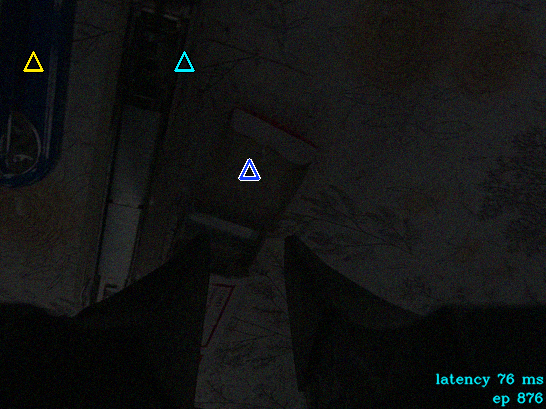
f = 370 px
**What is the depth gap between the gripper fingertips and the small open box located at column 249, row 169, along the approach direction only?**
0.028m

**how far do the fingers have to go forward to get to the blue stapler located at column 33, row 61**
0.033m

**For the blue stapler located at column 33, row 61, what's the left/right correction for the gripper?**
left 0.072m

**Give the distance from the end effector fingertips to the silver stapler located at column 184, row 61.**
0.073m

